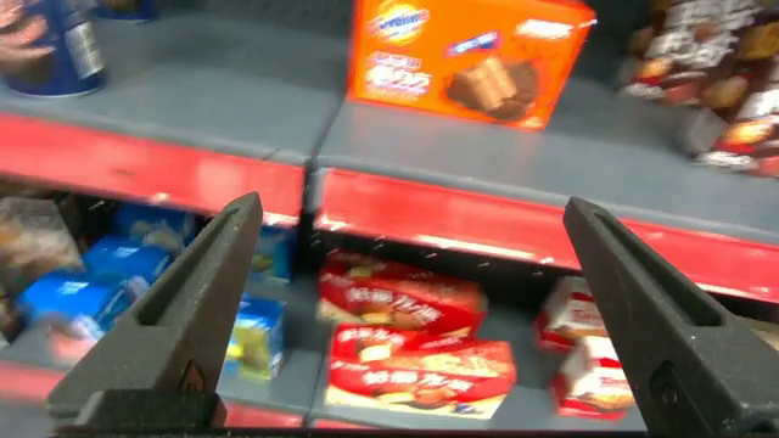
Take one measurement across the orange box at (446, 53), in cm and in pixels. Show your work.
True size ≈ 18.2 cm
Opposite edges: (353, 43), (572, 67)
Size in the image = √((572 − 353)² + (67 − 43)²) = 220 px
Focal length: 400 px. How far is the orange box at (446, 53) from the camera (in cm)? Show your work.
Depth = focal length × true size / size in the image = 400 × 18.2 / 220 = 33.1 cm
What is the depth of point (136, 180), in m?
0.282
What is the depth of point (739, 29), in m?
0.439
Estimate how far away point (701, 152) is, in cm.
35.9
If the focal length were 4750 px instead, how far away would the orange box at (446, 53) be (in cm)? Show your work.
Depth = focal length × true size / size in the image = 4750 × 18.2 / 220 = 393.0 cm
